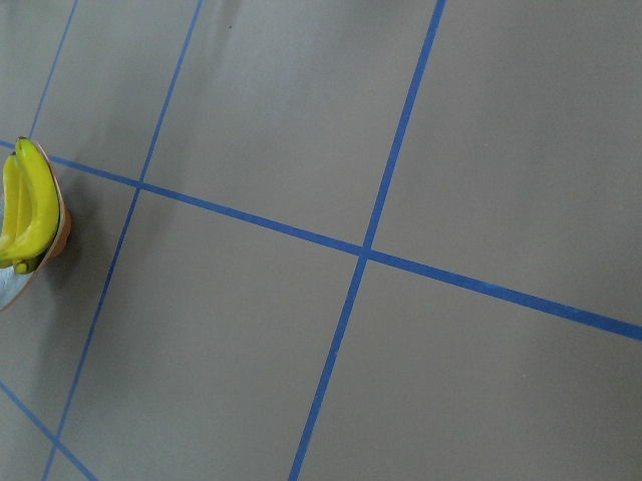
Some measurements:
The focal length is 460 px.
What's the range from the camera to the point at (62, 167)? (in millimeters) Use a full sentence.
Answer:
The range from the camera to the point at (62, 167) is 827mm.
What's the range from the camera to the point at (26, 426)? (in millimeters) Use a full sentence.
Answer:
The range from the camera to the point at (26, 426) is 731mm.
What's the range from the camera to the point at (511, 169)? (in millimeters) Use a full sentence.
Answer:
The range from the camera to the point at (511, 169) is 405mm.
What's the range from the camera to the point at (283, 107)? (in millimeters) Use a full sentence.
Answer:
The range from the camera to the point at (283, 107) is 565mm.
